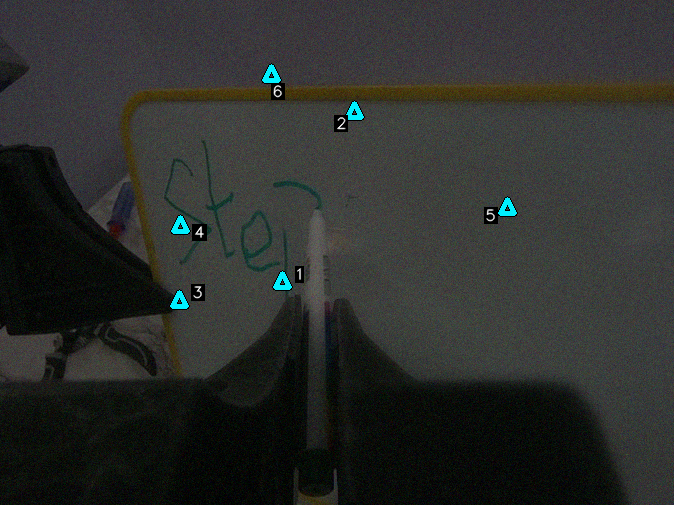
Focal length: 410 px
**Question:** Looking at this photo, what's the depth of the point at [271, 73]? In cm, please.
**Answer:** 64.4

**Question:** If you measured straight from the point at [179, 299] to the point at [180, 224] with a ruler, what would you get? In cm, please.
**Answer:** 5.4

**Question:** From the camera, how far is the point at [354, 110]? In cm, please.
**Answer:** 17.3

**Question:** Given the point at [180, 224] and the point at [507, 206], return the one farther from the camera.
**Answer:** point at [180, 224]

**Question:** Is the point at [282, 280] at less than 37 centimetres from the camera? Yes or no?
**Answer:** yes

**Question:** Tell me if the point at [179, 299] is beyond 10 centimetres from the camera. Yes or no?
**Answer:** yes

